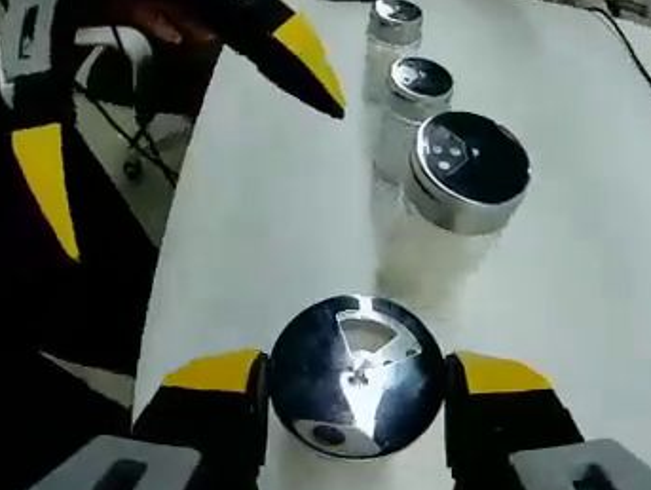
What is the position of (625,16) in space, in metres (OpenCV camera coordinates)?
(1.519, -1.088, 1.335)

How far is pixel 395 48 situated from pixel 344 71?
3.57 inches

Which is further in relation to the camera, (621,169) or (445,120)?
(621,169)

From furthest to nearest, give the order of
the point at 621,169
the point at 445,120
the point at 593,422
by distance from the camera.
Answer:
1. the point at 621,169
2. the point at 593,422
3. the point at 445,120

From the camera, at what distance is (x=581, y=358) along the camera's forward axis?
0.228 m

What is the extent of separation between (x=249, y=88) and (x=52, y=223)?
0.285 metres

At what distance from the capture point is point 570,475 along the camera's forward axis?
0.160 feet

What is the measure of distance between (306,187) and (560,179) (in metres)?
0.221

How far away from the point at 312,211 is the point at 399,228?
10.1 cm

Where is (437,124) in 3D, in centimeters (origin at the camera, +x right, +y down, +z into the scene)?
(4.9, -5.3, 16.5)

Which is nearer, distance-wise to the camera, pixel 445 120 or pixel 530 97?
pixel 445 120

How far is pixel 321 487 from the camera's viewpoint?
198 millimetres

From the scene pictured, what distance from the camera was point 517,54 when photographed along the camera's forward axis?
0.397 metres

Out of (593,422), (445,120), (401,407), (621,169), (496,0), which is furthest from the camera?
(496,0)

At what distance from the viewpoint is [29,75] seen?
106mm

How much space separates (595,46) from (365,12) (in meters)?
0.341

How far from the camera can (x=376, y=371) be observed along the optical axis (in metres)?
0.118

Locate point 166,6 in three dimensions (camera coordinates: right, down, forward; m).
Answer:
(-0.083, -0.114, 0.161)

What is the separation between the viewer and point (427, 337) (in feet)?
0.411

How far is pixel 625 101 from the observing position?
0.363m

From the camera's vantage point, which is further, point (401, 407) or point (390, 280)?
point (390, 280)

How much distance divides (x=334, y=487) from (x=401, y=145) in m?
0.222

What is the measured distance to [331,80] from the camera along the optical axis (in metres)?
0.163
